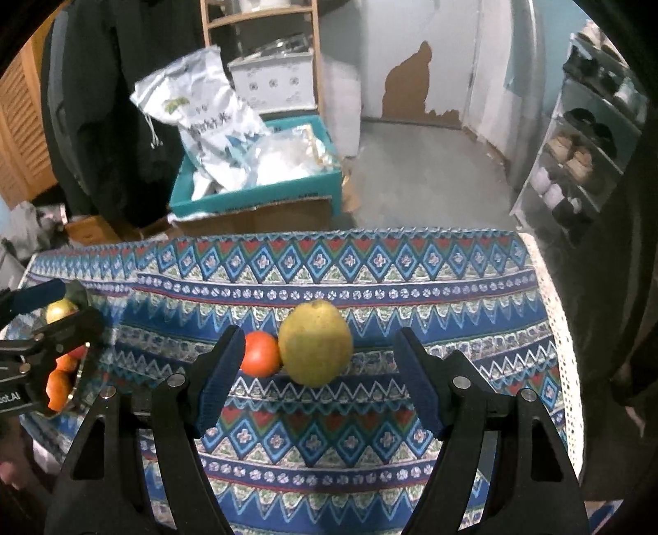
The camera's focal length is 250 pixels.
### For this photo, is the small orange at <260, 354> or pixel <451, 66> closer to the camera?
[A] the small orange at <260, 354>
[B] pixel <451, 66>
A

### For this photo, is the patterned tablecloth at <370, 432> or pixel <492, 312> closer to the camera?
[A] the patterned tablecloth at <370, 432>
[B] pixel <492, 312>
A

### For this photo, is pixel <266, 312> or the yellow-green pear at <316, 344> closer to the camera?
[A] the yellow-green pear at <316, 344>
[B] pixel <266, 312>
A

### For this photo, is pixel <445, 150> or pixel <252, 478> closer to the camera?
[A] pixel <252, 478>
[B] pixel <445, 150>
A

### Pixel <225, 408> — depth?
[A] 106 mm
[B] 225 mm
B

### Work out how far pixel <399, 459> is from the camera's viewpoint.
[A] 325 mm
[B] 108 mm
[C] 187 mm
C

